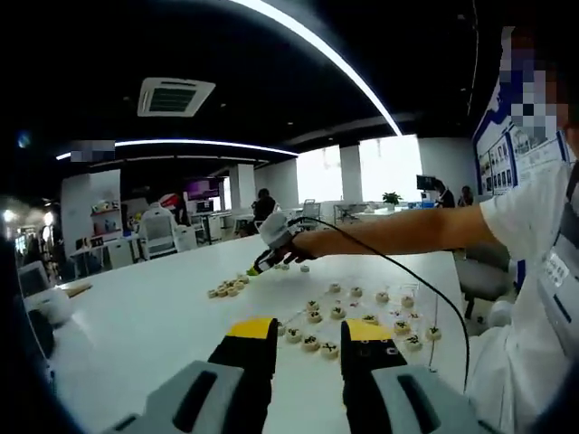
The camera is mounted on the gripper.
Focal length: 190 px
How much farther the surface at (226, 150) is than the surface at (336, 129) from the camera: 87 cm.
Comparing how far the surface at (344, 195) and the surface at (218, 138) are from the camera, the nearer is the surface at (218, 138).
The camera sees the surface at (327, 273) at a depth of 55 cm.
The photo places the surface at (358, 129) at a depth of 435 cm.
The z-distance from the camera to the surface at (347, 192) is 524 cm.
